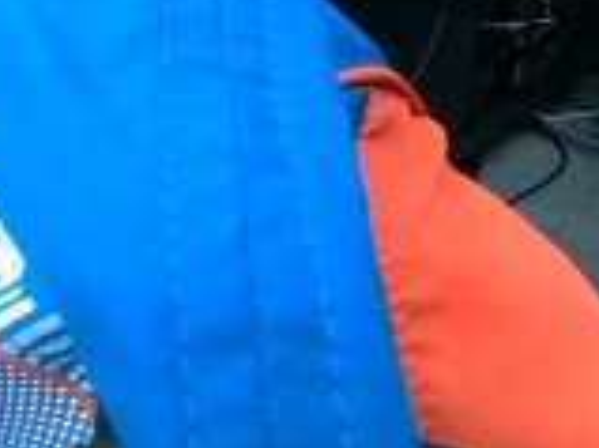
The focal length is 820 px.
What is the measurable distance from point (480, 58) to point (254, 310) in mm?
1902

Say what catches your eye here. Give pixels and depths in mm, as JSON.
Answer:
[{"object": "cap", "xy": [231, 288], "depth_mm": 73}]

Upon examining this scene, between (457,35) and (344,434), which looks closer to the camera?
(344,434)

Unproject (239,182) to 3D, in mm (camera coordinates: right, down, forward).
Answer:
(-6, -4, 79)

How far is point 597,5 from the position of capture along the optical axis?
2135mm

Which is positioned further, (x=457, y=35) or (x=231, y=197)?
(x=457, y=35)

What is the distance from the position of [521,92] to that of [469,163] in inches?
9.73

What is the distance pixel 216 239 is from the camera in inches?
2.96

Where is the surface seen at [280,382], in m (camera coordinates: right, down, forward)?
(-0.002, 0.014, 0.070)

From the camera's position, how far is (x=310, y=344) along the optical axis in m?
0.073

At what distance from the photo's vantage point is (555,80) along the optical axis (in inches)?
86.82

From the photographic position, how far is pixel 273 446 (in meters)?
0.068

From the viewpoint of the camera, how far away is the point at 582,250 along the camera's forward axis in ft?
5.673

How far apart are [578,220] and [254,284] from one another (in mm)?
1837

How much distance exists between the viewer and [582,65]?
2255mm

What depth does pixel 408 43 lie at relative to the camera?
74.85 inches
